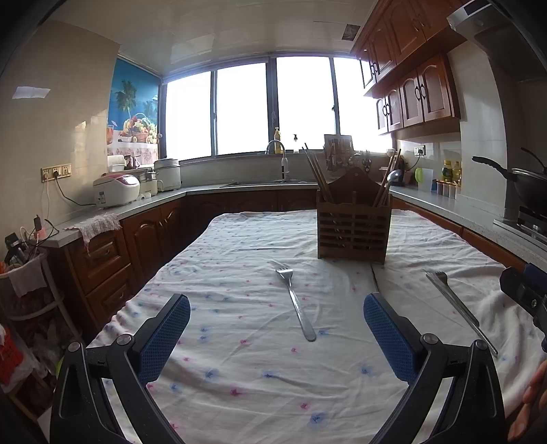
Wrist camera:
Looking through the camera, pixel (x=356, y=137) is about 1.99 metres away.
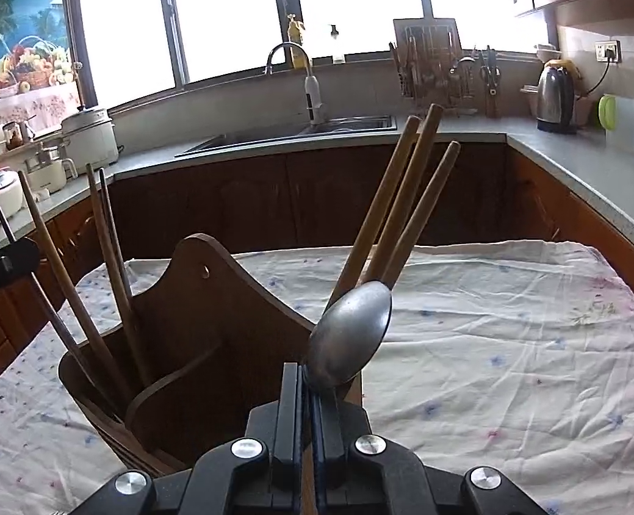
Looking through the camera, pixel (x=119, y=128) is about 1.87 metres away.
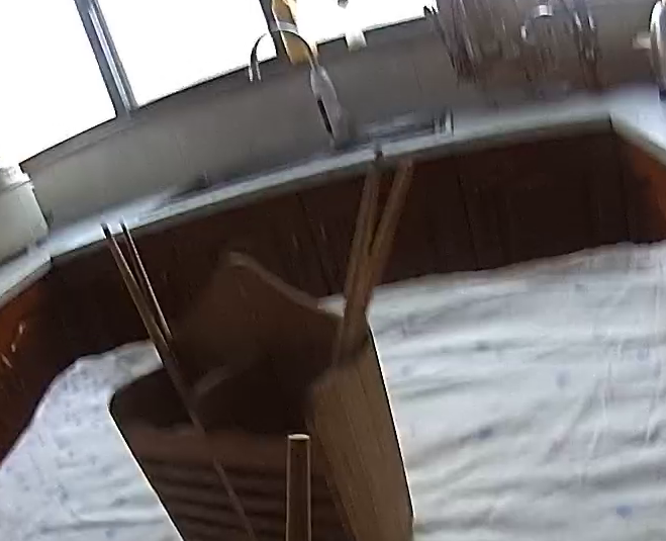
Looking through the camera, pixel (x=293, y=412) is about 0.35 metres away.
